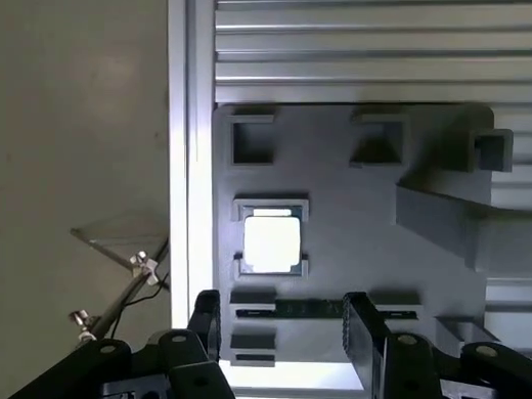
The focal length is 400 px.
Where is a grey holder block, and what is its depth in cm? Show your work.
Pixel: (499, 244)
Opposite edges: (463, 258), (474, 203)
Apparent span = sqrt((474 - 463)^2 + (258 - 203)^2) = 56 px
Actual span: about 2.7 cm
Depth = focal length * actual span / apparent span = 400 * 2.7 / 56 = 19.3 cm
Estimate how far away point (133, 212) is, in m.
1.119
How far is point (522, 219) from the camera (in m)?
0.175
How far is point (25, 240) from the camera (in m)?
1.139
